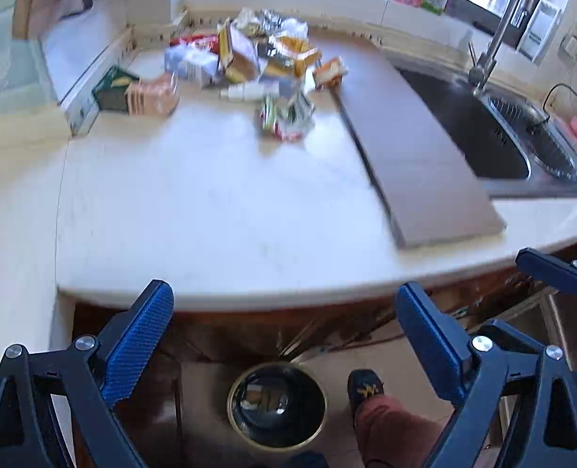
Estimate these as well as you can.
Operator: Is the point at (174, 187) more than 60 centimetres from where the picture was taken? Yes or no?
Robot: No.
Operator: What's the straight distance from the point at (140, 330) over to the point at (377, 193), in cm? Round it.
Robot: About 24 centimetres.
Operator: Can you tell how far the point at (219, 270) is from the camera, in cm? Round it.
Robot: About 21 centimetres.
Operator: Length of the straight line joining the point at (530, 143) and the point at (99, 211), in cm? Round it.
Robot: About 94 centimetres.
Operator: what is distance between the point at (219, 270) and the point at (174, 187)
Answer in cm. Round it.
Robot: About 9 centimetres.
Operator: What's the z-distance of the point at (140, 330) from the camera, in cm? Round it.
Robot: About 9 centimetres.
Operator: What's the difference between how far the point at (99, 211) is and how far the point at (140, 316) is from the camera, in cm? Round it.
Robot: About 13 centimetres.
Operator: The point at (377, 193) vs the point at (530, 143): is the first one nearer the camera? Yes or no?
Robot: Yes.
